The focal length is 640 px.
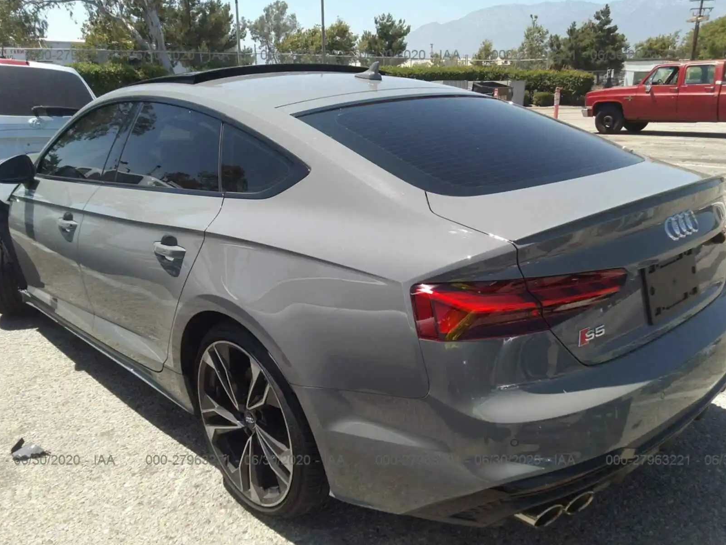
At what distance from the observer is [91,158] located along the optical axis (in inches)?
136

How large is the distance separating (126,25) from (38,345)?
1813 inches

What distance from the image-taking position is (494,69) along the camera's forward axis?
41.1 metres

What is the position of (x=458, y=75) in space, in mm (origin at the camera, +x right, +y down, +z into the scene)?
(6007, -12401, 40935)

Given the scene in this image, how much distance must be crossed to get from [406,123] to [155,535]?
186 centimetres

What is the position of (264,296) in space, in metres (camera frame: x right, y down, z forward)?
(-0.33, 0.08, 2.13)

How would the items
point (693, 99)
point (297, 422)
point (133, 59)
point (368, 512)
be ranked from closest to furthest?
point (297, 422)
point (368, 512)
point (693, 99)
point (133, 59)

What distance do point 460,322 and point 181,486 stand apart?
65.2 inches

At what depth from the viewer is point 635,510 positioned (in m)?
2.41

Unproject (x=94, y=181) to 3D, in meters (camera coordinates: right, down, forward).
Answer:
(-1.38, -0.46, 3.32)

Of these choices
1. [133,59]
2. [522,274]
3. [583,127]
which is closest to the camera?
[522,274]

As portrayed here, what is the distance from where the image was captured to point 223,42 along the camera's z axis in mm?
59378

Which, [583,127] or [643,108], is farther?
[583,127]

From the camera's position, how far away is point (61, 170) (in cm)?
372

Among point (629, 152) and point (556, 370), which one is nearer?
point (556, 370)

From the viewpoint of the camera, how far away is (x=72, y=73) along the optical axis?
7.27 metres

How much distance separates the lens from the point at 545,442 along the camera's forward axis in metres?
1.73

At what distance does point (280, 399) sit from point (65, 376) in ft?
7.44

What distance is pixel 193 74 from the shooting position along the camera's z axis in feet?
10.4

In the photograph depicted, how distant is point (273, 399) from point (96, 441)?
1.38m

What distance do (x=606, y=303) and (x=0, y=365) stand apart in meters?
3.69

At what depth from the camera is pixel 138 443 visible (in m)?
3.09
